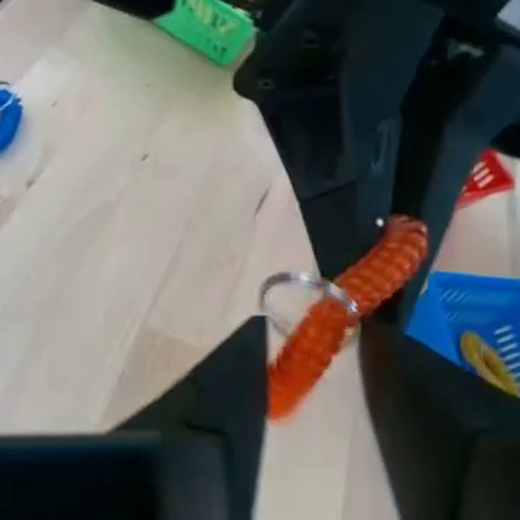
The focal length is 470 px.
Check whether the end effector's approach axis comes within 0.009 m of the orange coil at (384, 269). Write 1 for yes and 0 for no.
0
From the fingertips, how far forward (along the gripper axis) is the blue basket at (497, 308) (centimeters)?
21.8 cm
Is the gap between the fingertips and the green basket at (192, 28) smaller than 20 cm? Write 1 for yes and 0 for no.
0
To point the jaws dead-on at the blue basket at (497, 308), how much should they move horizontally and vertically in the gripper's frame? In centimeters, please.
right 15.5 cm; down 10.3 cm
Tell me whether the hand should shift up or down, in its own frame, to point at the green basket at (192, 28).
up
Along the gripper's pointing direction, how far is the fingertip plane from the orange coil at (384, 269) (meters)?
0.006 m
